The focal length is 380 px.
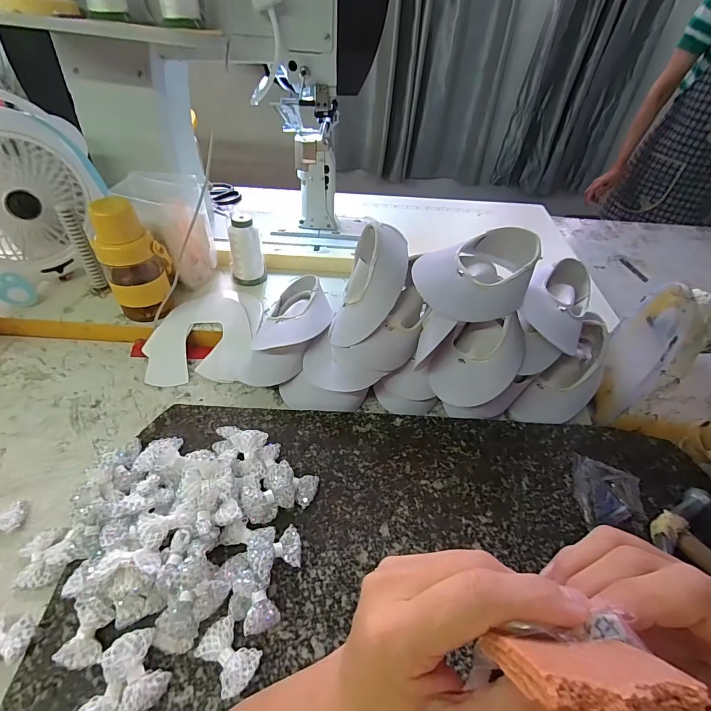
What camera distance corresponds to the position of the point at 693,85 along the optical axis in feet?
3.928

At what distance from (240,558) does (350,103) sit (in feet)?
6.624

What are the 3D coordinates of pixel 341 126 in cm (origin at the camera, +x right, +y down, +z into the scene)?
(-7.2, -114.2, 191.8)

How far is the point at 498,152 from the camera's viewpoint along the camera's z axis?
194.0cm

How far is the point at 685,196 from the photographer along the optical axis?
4.186ft

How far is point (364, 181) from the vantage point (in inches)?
80.71

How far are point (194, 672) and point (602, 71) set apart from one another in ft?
7.630

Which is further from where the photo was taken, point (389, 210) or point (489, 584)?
point (389, 210)

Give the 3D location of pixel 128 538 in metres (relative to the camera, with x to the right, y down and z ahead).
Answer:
(-0.211, 0.170, 0.357)

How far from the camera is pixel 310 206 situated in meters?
0.779

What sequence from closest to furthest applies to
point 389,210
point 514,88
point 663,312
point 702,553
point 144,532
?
1. point 144,532
2. point 702,553
3. point 663,312
4. point 389,210
5. point 514,88

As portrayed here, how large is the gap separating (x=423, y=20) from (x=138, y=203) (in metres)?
1.653

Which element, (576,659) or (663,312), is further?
(663,312)

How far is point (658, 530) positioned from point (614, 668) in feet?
1.350

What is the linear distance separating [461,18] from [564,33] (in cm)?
42.9

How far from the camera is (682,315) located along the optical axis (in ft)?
1.391

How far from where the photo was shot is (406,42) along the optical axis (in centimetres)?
161.7

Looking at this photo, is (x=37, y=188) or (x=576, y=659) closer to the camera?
(x=576, y=659)

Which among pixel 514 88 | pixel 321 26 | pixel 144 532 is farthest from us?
pixel 514 88

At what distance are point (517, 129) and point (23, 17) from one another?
1.934 metres

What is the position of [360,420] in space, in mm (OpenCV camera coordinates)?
(6, 86, 510)

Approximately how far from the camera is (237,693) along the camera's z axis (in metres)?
0.318

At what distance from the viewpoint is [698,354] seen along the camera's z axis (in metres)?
0.440
